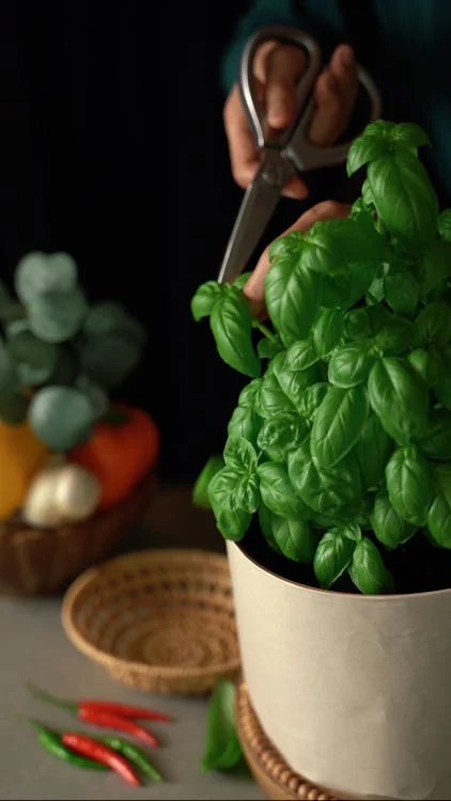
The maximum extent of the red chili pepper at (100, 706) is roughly 0.11 meters.
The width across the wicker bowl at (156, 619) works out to 0.14 meters.
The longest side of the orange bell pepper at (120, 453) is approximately 0.09 meters.
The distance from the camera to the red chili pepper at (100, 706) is 1.31 meters.
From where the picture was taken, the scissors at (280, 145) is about 1.25 meters away.
